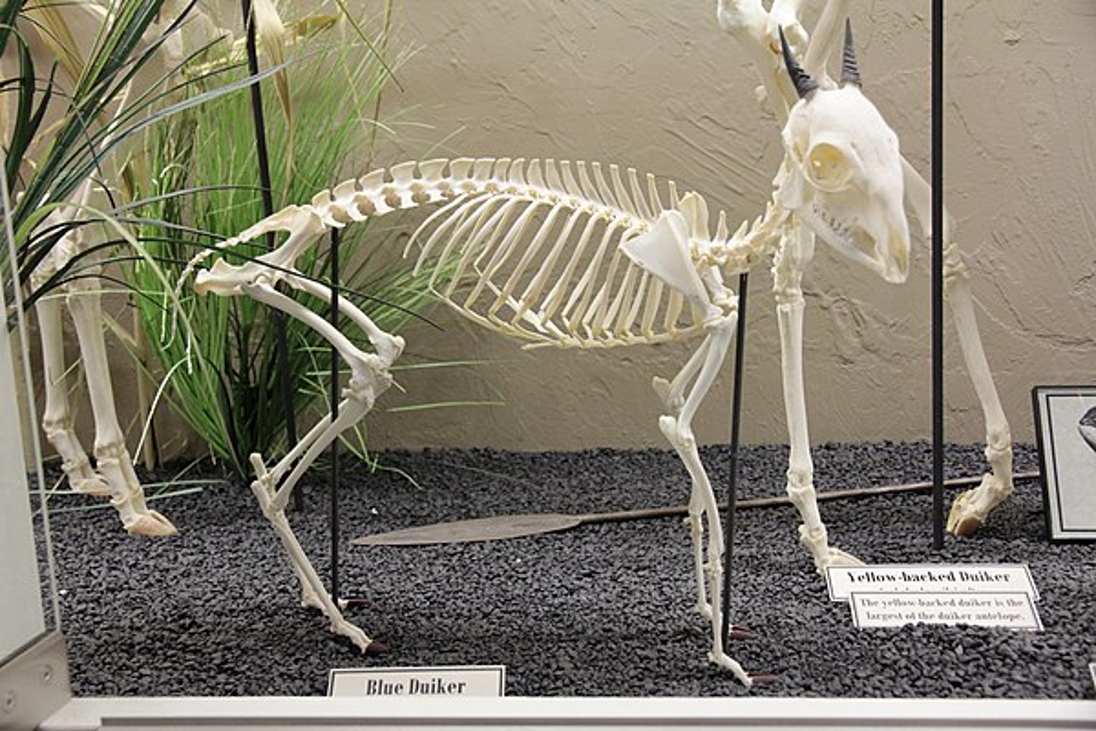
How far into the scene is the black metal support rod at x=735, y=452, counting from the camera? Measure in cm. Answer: 141.4 cm
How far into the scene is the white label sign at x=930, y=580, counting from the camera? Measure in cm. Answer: 149.4 cm
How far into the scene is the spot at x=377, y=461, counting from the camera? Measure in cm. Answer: 208.1 cm
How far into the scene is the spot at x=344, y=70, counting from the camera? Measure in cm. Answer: 205.3 cm
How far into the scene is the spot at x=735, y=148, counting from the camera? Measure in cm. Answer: 208.5 cm
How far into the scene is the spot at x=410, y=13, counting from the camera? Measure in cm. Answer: 207.8 cm
